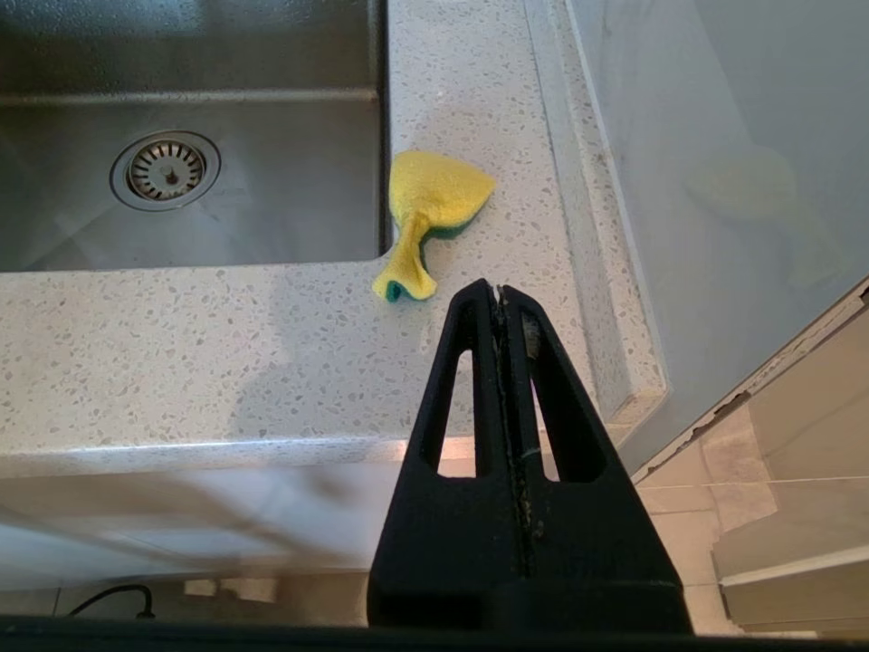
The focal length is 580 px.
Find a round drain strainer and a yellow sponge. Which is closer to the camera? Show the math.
Round drain strainer: at (167, 168), depth ~ 61.9 cm
Yellow sponge: at (440, 188), depth ~ 29.5 cm
Compare the depths: 29.5 < 61.9
Closer: yellow sponge
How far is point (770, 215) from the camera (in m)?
0.17
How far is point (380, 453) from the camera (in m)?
0.26
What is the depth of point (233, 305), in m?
0.27
